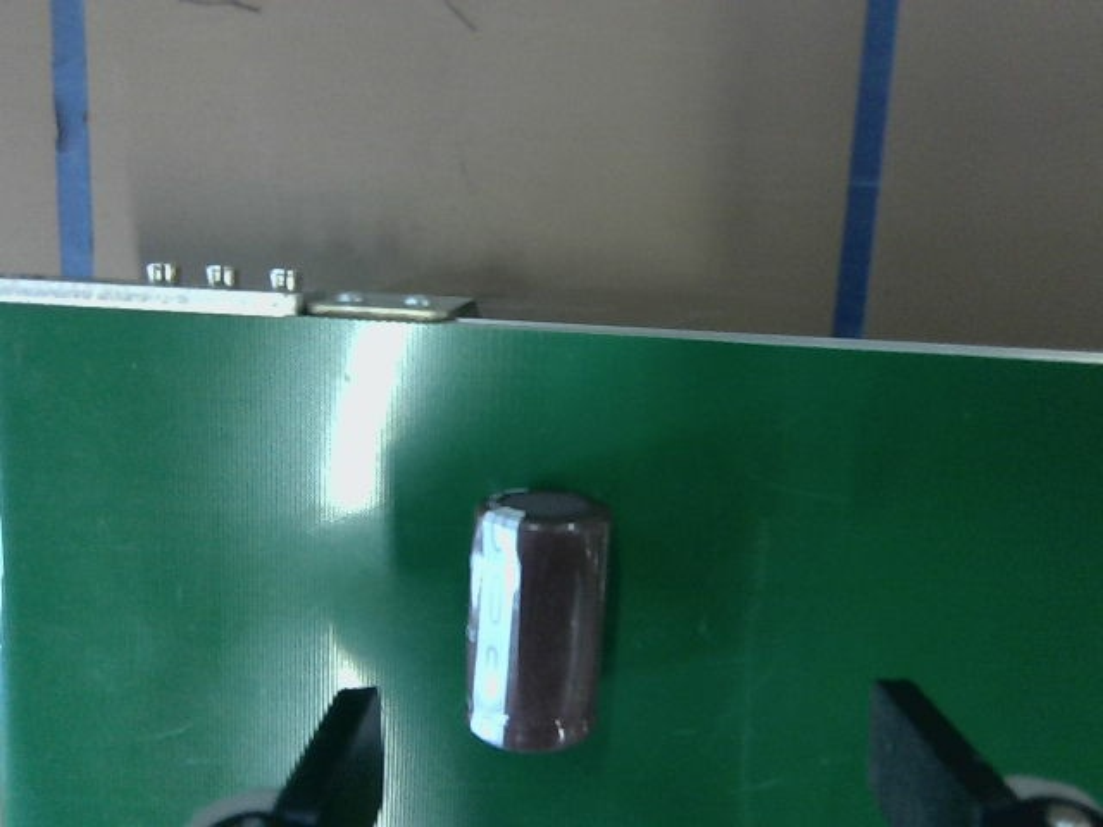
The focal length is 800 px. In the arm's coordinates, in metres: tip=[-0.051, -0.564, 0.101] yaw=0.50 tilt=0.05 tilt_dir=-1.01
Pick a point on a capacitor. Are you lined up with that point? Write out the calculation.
Capacitor: at (542, 541)
Spot straight below the gripper: (607, 632)
Gap right in the picture ≈ -0.015 m
Gap up in the picture ≈ 0.027 m
Picture right, in the arm's axes = (cos(yaw), sin(yaw)) = (cos(0.50), sin(0.50)) = (0.878, 0.479)
Picture up, in the arm's axes = (-sin(yaw), cos(yaw)) = (-0.479, 0.878)
Move = gap right * picture right + gap up * picture up = -0.015 * (0.878, 0.479) + 0.027 * (-0.479, 0.878) = (-0.026, 0.017) m
Goal = tip + move = (-0.051, -0.564) + (-0.026, 0.017) = (-0.077, -0.547) m
Distance to move = sqrt((-0.026)^2 + 0.017^2) = 0.031 m
Lined up (within 0.02 m)? 0.031 >= 0.02, so no
